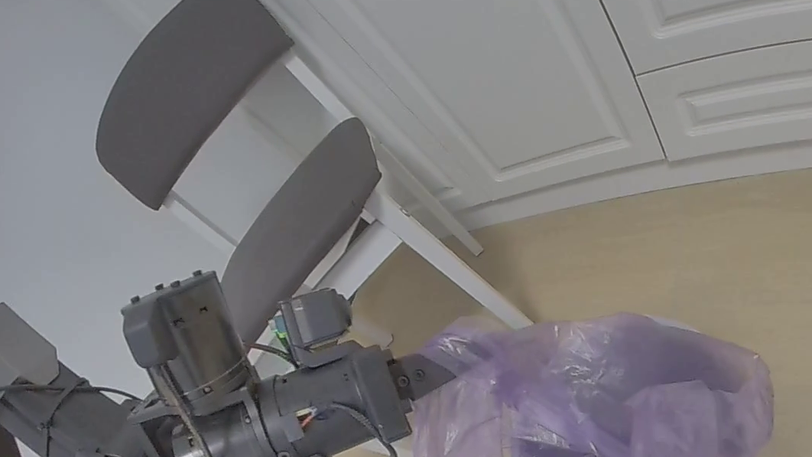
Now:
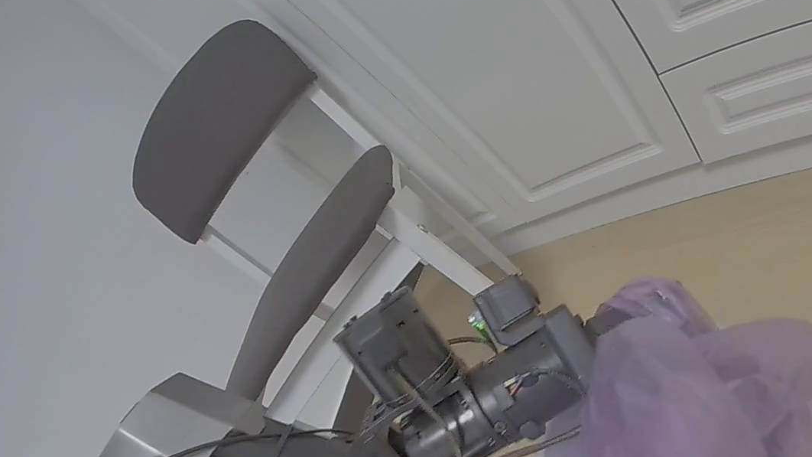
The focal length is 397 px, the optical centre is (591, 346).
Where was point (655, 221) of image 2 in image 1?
[617, 209]
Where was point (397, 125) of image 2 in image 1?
[370, 98]
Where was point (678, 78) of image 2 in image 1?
[653, 81]
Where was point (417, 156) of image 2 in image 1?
[388, 129]
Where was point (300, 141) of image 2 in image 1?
[267, 106]
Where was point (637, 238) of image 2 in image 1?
[598, 224]
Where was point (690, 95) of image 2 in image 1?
[663, 97]
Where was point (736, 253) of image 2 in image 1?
[691, 248]
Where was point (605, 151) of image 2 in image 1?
[575, 140]
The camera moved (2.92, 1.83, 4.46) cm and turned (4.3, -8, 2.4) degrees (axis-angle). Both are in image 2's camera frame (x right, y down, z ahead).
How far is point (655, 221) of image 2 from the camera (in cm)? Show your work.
In image 1: (617, 209)
Lens distortion: small
Corrected for the turn = (617, 209) rotated by (-4.3, 8, -2.4) degrees = (667, 237)
Disparity in y = 237 - 221 = 16 px
Pixels from centre = 237 - 346 = -109 px
Depth = (focal length · move down - pixels from centre · move ahead) / disparity = (397 · 1.83 - (-109) · 4.46) / 16 = (726.51 - (-486.14)) / 16 = 1212.65 / 16 = 75.8 cm
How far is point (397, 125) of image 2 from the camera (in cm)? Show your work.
In image 1: (370, 98)
Lens distortion: too large to triangulate
Depth ≈ 63.8 cm
